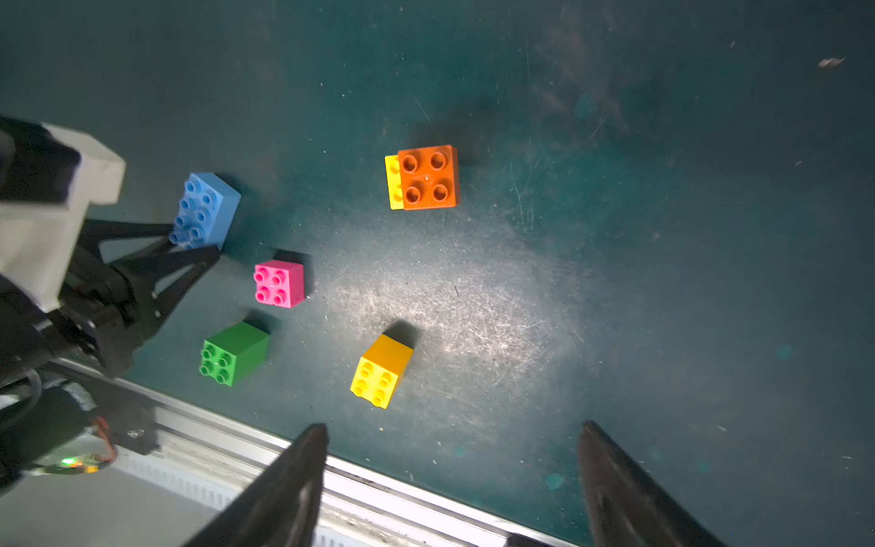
Question: Distance, the orange square brick at column 429, row 166 to the blue brick at column 211, row 200?
A: 20.1 cm
B: 13.4 cm
Answer: A

Question: Wider than 1 cm? I mean the orange square brick at column 429, row 166.
A: No
B: Yes
Answer: B

Question: How wide does the hand have to open to take the yellow brick at column 384, row 361?
A: 14.9 cm
B: 3.4 cm
C: 7.1 cm
D: 1.6 cm
Answer: B

Question: If I'm looking through this camera, how far away is the orange square brick at column 429, row 166?
A: 6.1 cm
B: 17.3 cm
C: 10.2 cm
D: 3.6 cm
Answer: B

Question: Give the depth of the pink brick at column 278, row 276 relative to the camera.
A: 51.4 cm
B: 25.3 cm
Answer: B

